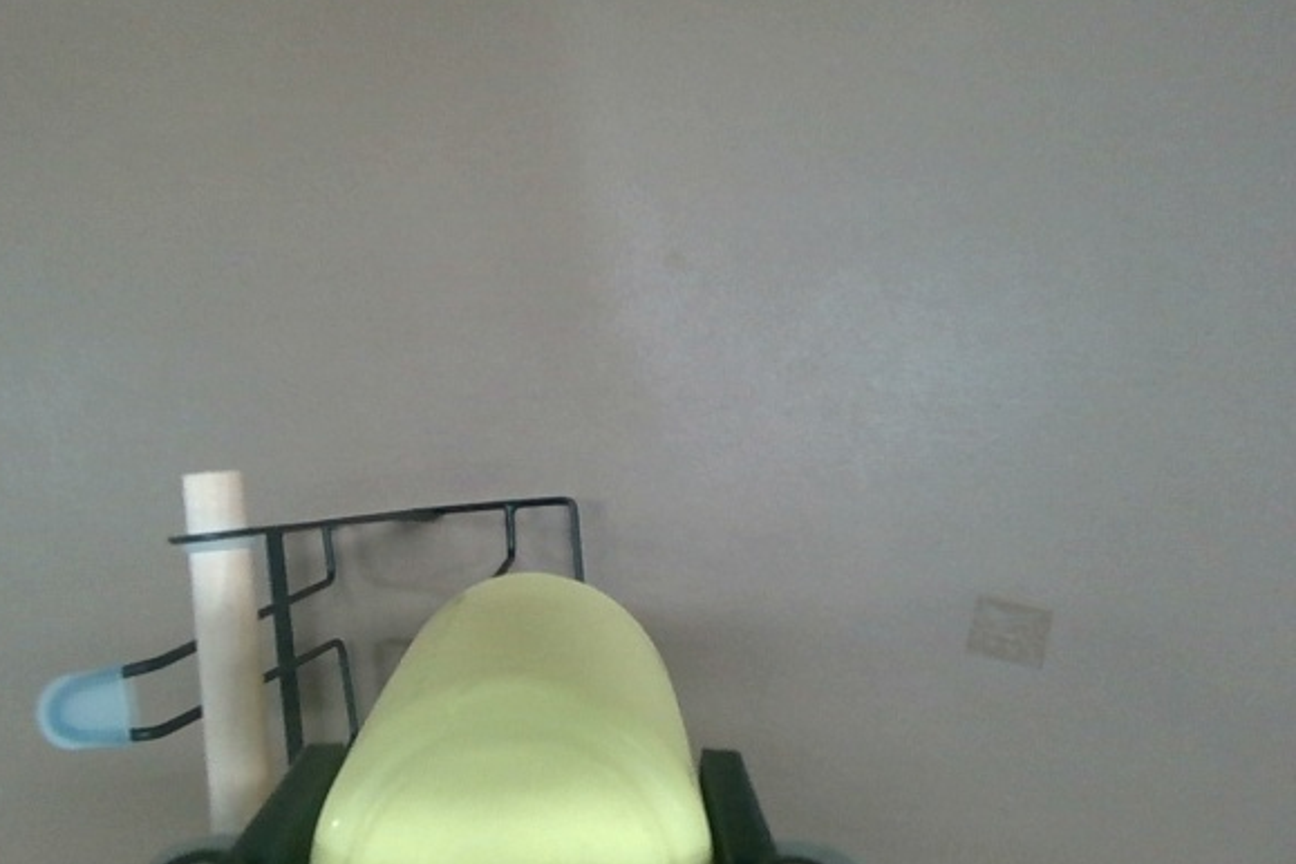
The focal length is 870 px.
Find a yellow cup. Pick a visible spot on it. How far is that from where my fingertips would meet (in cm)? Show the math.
Where the fingertips would meet: at (528, 789), depth ≈ 16.4 cm
Yellow cup: at (513, 849), depth ≈ 12.2 cm
Ahead = object depth − fingertip depth = 12.2 − 16.4 = -4.2 cm
Right of the fingertips ≈ 0.1 cm
Down from the fingertips ≈ -0.7 cm
Total distance = √(ahead² + right² + down²) = √((-4.2)² + 0.1² + (-0.7)²) = 4.3 cm
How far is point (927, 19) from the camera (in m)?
0.350
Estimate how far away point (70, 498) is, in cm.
38.4
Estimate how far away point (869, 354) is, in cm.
35.0
